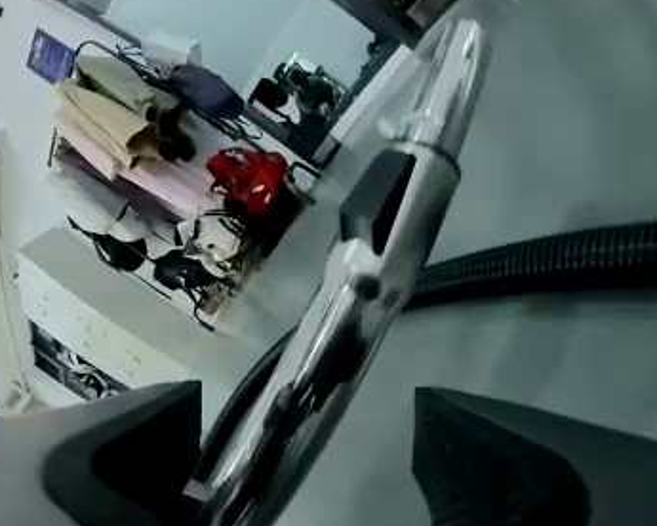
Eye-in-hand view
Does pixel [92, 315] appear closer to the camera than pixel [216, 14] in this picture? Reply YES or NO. NO
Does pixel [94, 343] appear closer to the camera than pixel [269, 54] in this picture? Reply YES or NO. NO
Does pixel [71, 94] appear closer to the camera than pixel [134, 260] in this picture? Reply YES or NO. YES
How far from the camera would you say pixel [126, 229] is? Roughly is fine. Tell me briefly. It's about 134 centimetres away.
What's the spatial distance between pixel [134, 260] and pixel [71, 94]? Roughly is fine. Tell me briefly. It's about 109 centimetres.
